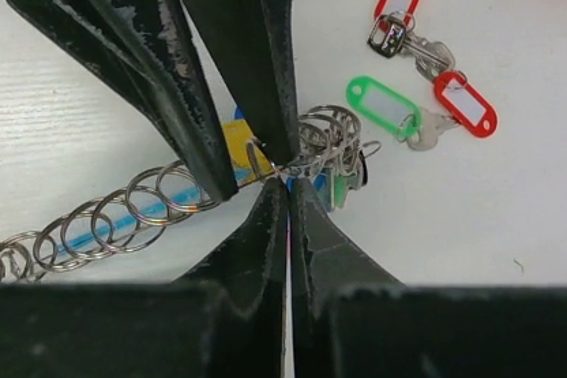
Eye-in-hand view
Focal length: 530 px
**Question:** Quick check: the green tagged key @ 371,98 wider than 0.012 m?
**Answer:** yes

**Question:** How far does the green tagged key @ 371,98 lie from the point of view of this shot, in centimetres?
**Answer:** It's about 31.1 cm away.

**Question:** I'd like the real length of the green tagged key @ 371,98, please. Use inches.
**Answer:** Somewhere around 1.9 in.

